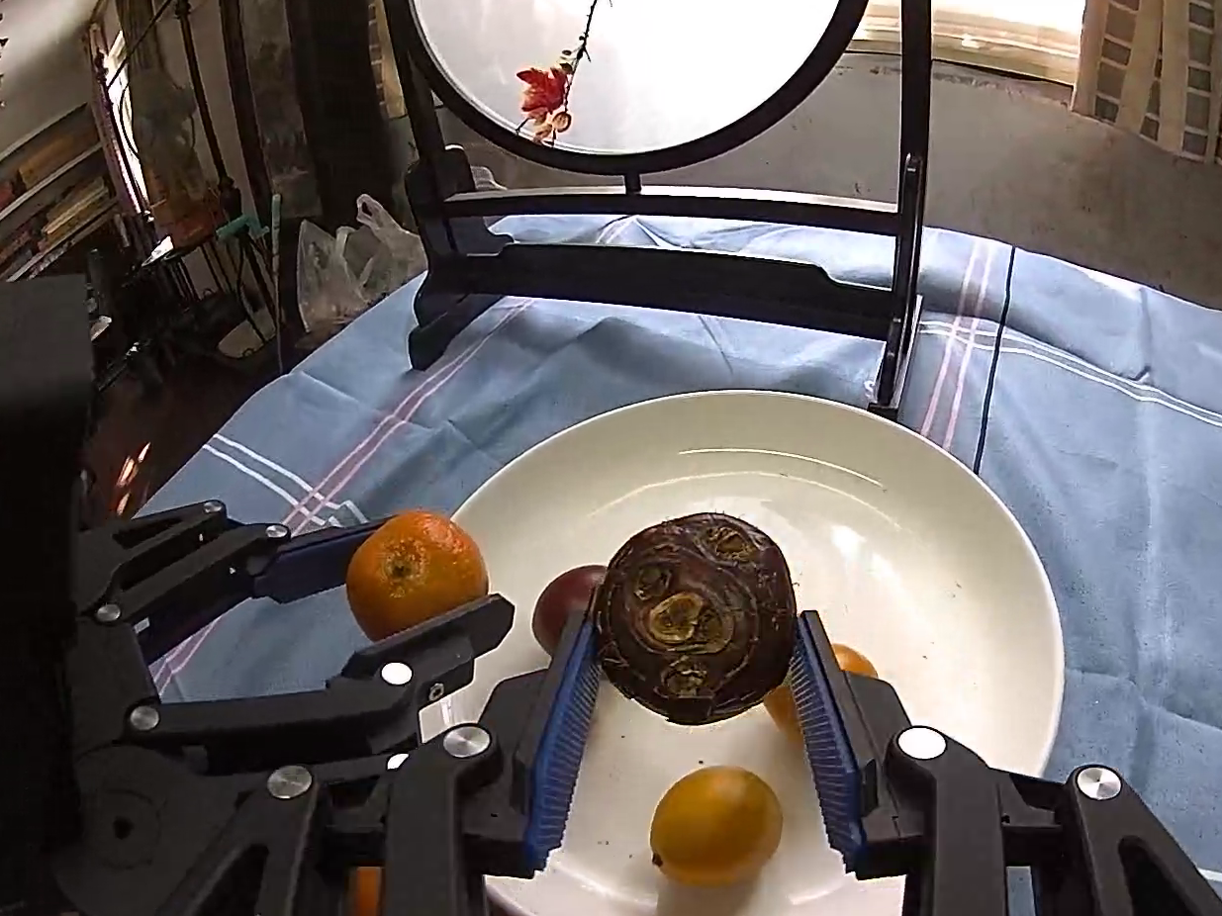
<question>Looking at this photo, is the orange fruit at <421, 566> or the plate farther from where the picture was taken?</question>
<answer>The plate</answer>
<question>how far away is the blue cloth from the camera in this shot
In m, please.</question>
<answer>About 0.265 meters</answer>
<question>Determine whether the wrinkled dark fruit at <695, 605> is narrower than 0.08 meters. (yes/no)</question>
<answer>Yes</answer>
